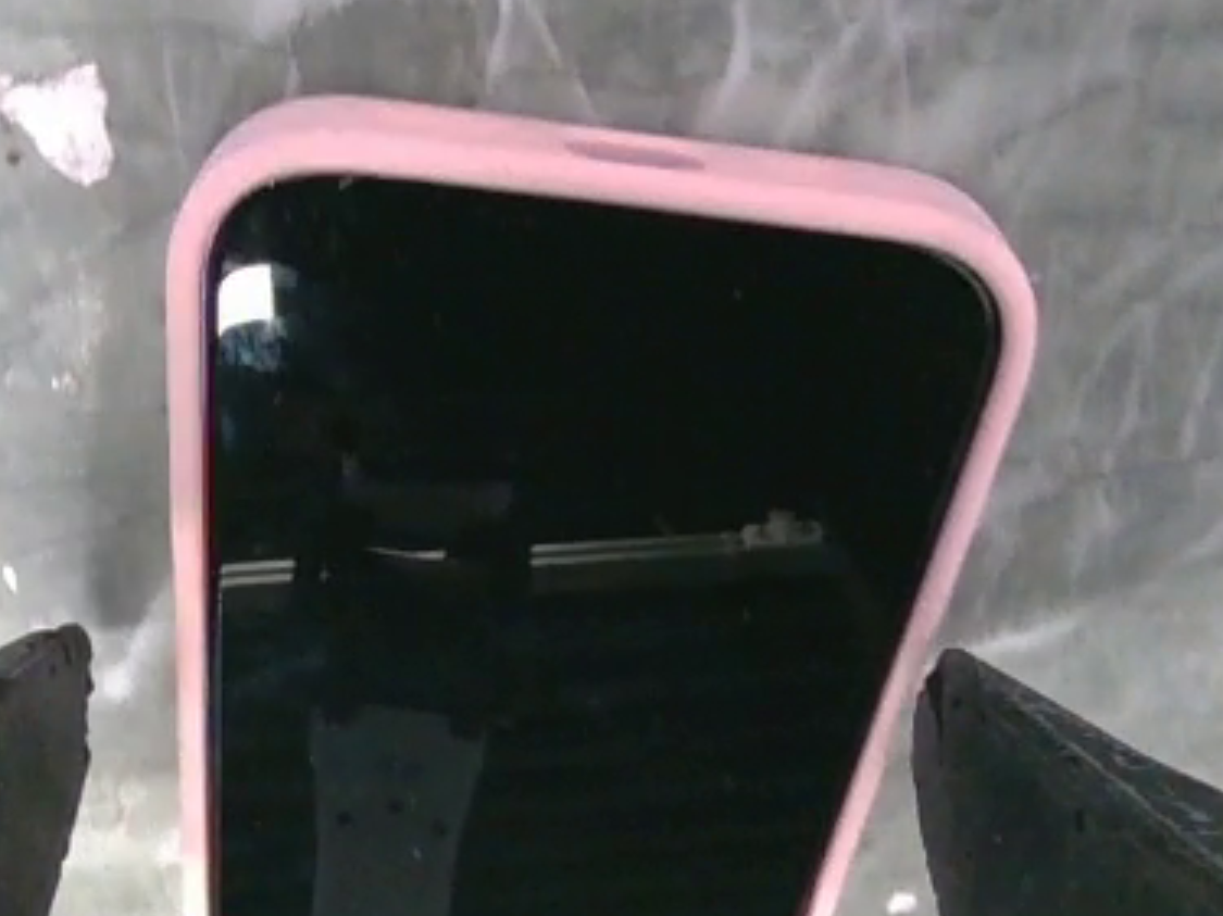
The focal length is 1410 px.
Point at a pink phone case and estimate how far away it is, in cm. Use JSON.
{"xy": [383, 138], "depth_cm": 11.7}
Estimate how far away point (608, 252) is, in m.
0.121
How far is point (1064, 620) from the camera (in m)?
0.155
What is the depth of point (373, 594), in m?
0.141
